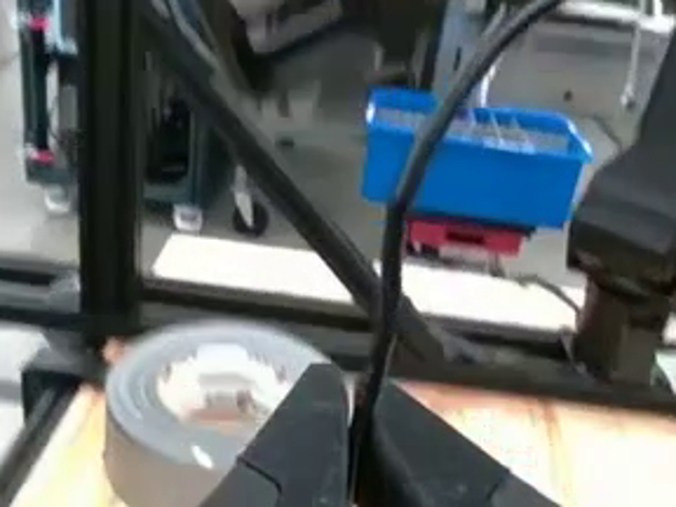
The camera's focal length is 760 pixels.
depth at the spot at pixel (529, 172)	190.3 cm
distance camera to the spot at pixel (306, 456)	7.6 cm
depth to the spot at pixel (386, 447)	8.2 cm
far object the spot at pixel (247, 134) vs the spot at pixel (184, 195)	the spot at pixel (184, 195)
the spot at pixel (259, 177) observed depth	48.0 cm
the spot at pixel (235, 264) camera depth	65.3 cm
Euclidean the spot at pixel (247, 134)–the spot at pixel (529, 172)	153.0 cm
